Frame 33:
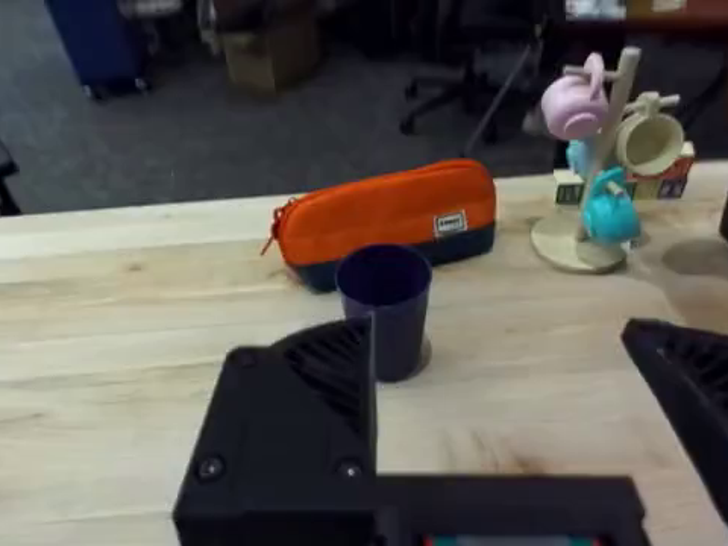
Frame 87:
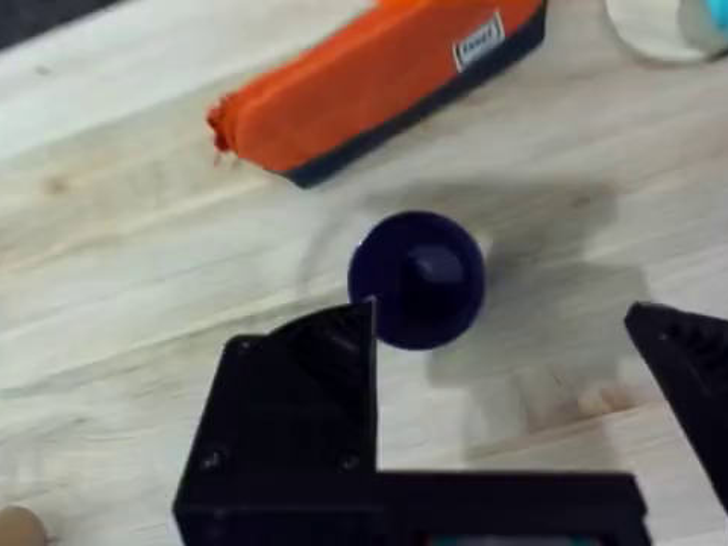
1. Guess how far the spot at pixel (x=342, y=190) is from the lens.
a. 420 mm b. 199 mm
a
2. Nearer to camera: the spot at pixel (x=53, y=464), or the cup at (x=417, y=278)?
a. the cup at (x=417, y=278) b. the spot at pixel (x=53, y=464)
a
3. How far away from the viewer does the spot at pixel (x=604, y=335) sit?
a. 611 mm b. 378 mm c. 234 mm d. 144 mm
b
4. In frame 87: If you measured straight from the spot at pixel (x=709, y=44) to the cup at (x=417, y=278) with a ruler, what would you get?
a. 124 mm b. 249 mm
b
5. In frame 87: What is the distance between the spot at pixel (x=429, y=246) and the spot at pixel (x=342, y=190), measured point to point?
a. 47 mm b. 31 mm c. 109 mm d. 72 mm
c
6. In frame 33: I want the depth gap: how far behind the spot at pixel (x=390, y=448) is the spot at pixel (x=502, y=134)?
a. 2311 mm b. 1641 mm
a
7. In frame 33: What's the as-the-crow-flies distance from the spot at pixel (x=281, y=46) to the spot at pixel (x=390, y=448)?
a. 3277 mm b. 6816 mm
a
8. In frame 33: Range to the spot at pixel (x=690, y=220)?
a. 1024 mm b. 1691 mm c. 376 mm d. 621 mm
d
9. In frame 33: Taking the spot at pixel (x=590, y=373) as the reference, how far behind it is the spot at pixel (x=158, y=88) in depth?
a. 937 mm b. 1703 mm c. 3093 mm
c
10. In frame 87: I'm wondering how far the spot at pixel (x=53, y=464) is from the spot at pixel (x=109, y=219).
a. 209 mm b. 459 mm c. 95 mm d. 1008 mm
a
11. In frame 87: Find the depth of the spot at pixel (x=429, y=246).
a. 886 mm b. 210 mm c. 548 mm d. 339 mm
d
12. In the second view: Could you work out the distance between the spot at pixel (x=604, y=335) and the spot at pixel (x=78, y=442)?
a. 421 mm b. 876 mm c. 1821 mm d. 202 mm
a
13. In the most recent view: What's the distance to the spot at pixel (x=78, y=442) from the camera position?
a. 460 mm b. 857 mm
a
